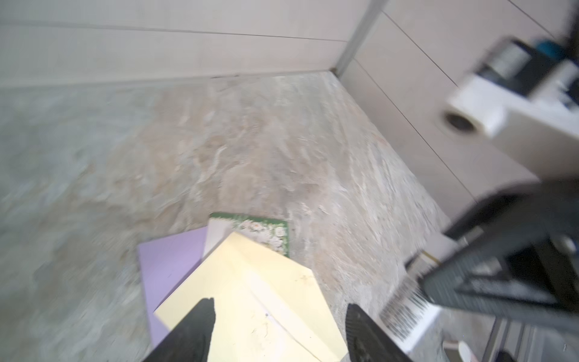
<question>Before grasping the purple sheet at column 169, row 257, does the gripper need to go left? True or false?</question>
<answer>True.</answer>
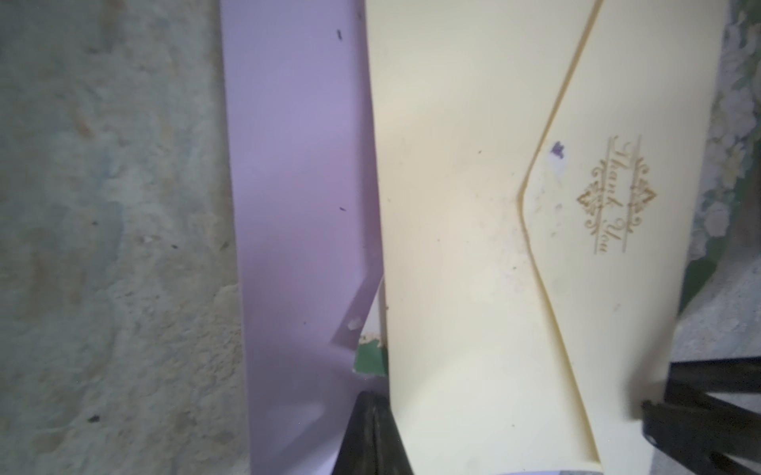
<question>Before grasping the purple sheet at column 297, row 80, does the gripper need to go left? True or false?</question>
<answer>True.</answer>
